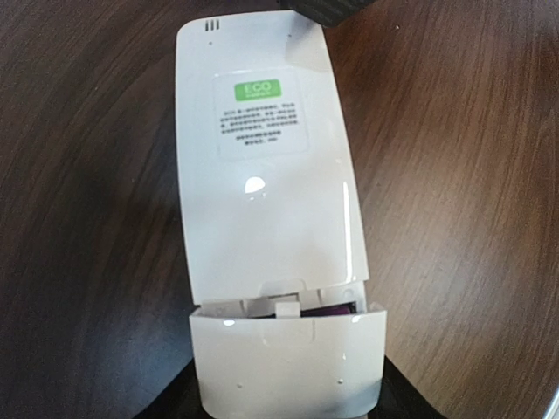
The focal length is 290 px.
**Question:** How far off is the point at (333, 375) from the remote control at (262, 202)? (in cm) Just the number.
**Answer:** 5.4

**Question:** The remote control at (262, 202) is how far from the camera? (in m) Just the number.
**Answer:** 0.086

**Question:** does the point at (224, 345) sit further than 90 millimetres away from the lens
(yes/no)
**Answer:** no

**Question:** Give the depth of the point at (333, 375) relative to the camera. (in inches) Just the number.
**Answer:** 2.9

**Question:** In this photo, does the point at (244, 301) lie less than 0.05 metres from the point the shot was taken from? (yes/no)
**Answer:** no

